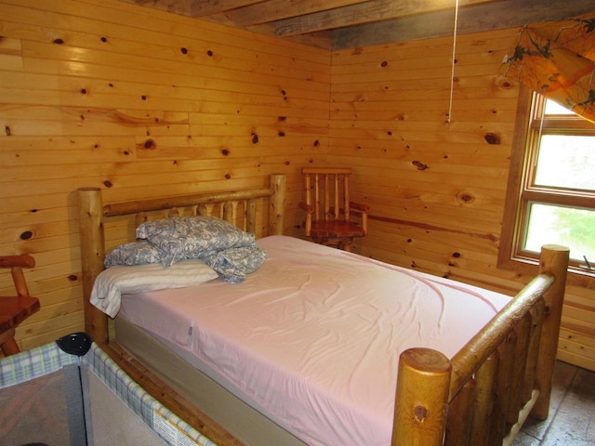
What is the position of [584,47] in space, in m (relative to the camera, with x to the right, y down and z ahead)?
(1.49, -0.91, 2.21)

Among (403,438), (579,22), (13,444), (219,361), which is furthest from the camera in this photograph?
(579,22)

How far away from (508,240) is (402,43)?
68.4 inches

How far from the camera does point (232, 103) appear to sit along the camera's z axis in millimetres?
3145

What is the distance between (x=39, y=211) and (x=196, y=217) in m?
0.85

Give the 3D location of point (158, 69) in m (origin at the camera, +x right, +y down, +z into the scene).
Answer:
(-0.88, -0.98, 2.70)

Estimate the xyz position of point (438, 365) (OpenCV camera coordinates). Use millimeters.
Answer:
(322, 326, 968)

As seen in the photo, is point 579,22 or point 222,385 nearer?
point 222,385

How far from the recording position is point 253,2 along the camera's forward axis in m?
2.43

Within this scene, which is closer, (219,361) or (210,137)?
(219,361)

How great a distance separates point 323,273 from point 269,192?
1027 millimetres

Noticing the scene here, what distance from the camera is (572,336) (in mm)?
2795

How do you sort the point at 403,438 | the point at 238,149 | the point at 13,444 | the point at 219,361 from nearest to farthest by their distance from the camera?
the point at 403,438 → the point at 13,444 → the point at 219,361 → the point at 238,149

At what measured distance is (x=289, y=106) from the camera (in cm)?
358

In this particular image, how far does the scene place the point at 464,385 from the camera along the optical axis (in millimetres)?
1204

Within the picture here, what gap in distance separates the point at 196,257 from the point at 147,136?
88 cm

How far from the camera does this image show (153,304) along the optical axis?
2.13 meters

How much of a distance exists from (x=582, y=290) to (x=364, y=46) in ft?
8.14

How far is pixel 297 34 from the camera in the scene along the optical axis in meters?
3.42

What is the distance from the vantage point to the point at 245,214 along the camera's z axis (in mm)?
3285

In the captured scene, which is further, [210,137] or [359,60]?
[359,60]

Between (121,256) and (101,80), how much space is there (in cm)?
103

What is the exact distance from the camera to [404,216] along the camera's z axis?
3576 mm
